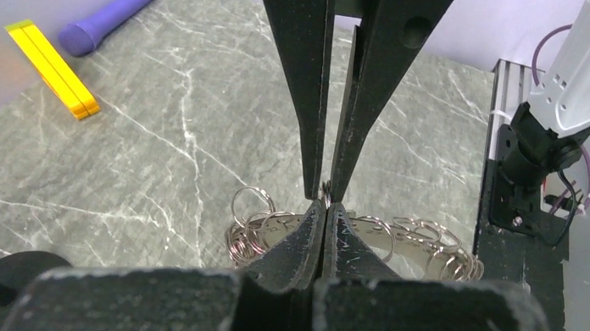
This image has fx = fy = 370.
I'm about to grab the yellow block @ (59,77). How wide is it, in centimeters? 3.6 cm.
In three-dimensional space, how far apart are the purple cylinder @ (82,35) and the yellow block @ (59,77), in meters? 0.125 m.
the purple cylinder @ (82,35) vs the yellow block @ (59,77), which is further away The purple cylinder.
